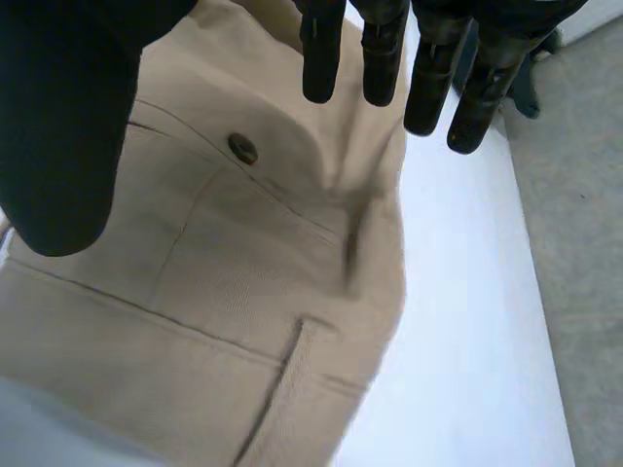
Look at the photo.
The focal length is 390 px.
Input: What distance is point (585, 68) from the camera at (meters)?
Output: about 0.769 m
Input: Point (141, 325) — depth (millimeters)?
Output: about 190 mm
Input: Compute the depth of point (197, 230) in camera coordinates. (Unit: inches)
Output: about 7.7 in
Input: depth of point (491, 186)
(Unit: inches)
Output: about 25.3 in
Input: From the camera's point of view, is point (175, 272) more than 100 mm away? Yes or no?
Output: yes
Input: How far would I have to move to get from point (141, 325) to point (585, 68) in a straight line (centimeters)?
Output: about 94.5 cm
